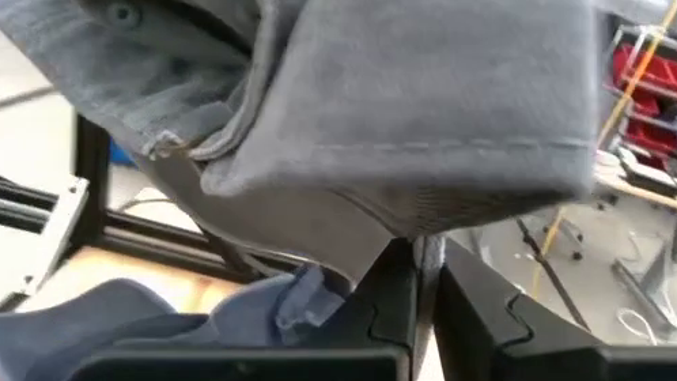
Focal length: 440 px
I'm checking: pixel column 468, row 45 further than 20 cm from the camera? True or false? False
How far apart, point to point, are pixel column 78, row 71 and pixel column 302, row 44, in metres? 0.075 m
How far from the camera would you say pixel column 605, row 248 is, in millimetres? 3354 mm
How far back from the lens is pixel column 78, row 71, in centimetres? 12.7 cm
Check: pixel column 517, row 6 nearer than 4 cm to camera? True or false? False
